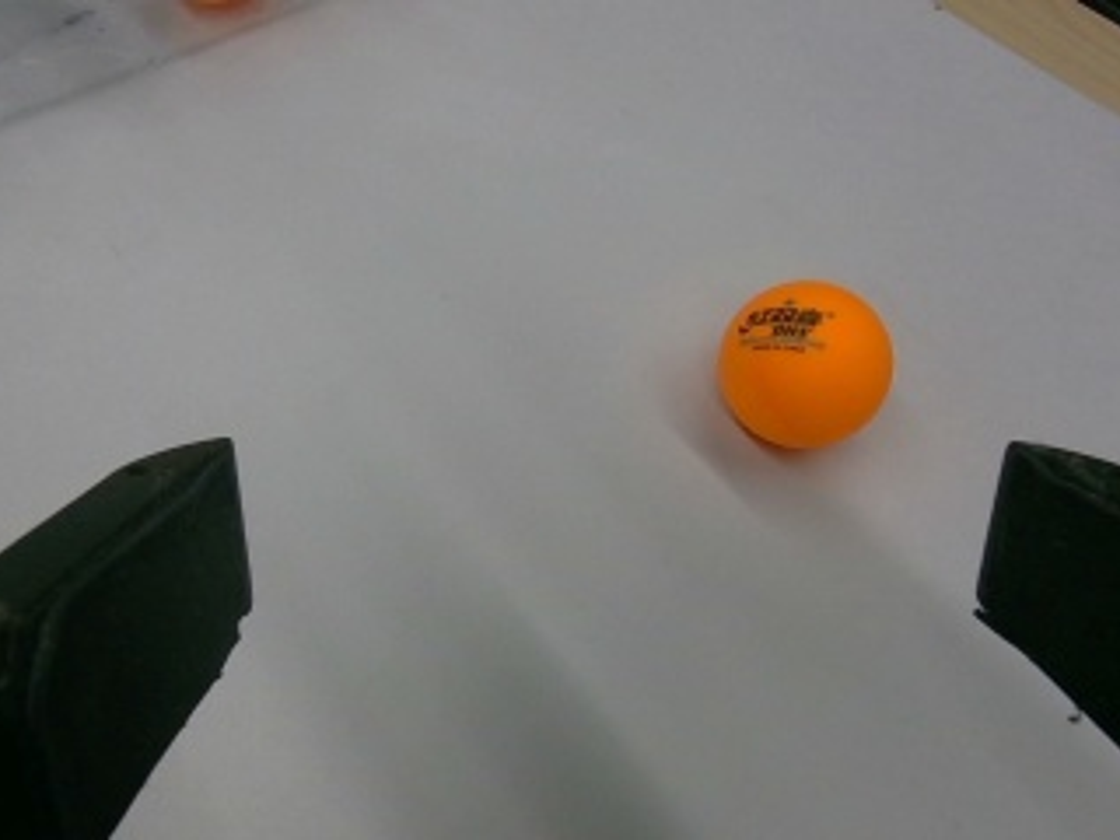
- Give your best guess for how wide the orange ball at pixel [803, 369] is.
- 3.9 centimeters.
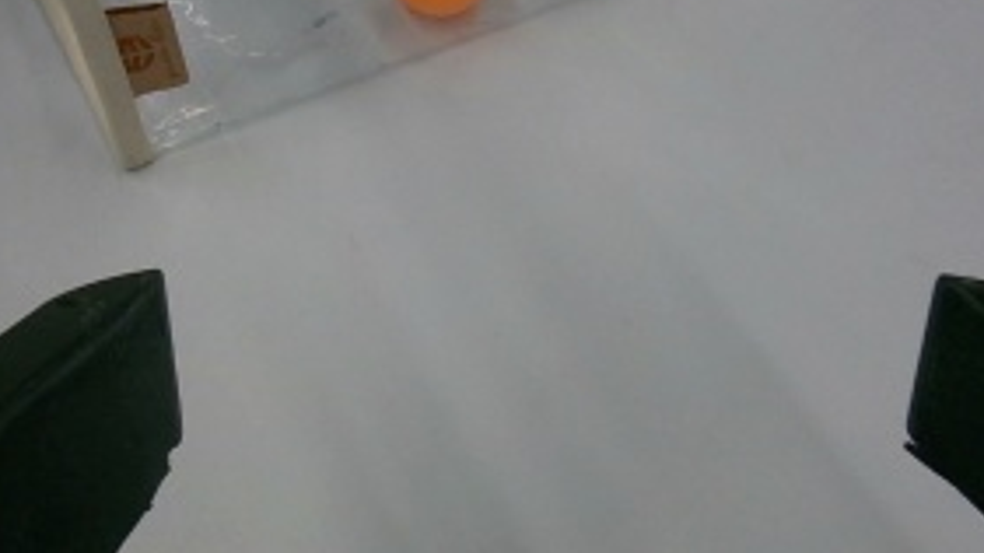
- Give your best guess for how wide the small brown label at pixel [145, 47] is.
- 1.6 centimeters.
